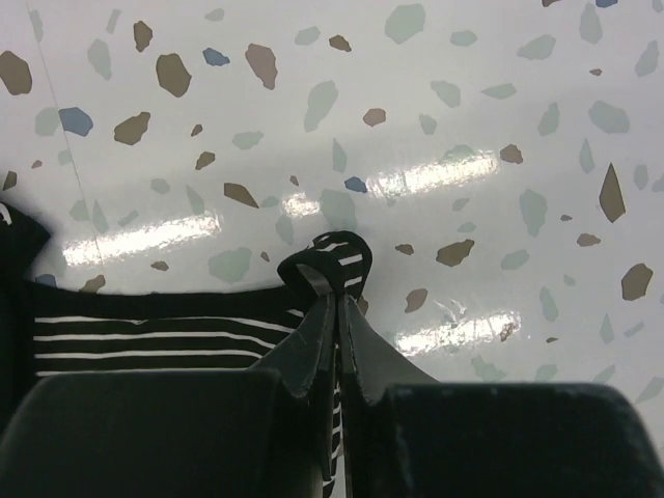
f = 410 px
Prompt: is point [98, 432] nearer to camera compared to point [404, 286]
Response: yes

Prompt: Depth reading at point [272, 67]?
Response: Along the camera's viewing axis, point [272, 67] is 18.2 centimeters out.

Prompt: So how far away from us is point [149, 189] in this picture?
Response: The z-distance from the camera to point [149, 189] is 18.8 centimeters.

Prompt: If I'm looking through this camera, how far away is point [476, 45]?
Response: Point [476, 45] lies at roughly 18.2 centimeters from the camera.

